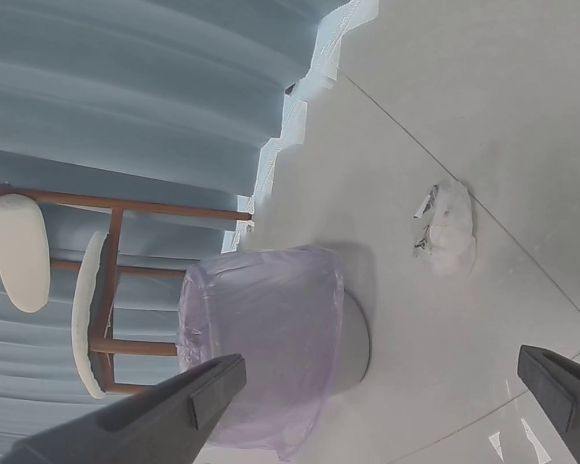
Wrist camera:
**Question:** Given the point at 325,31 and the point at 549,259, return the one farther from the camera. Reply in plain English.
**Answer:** Farther: the point at 325,31

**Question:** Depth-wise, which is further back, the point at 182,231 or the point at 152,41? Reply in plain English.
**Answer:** The point at 182,231, I'd say.

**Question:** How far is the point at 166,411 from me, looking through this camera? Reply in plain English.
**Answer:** About 2.5 inches.

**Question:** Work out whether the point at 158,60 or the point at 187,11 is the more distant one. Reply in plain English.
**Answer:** The point at 158,60 lies farther out.

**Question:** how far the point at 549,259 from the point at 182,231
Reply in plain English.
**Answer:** Straight line: 39.6 inches.

